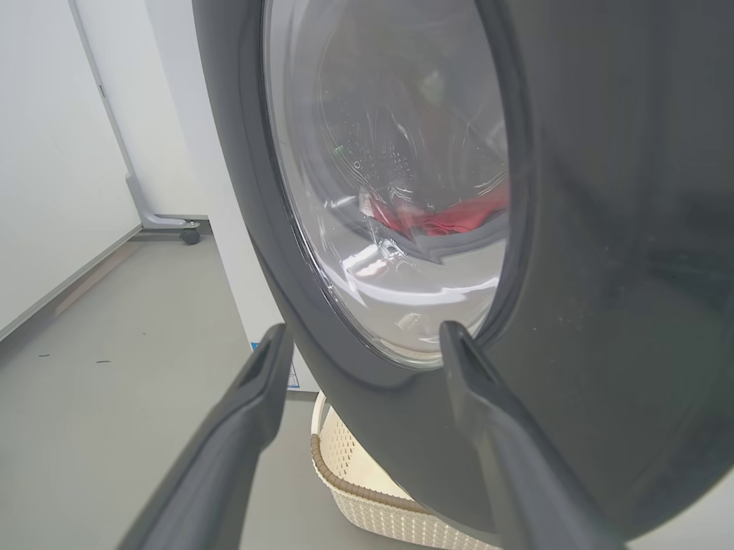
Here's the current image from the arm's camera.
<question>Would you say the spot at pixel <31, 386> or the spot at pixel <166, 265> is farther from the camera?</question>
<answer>the spot at pixel <166, 265></answer>
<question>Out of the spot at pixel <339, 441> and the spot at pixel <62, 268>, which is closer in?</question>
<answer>the spot at pixel <339, 441></answer>
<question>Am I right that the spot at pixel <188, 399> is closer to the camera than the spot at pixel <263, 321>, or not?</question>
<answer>no</answer>
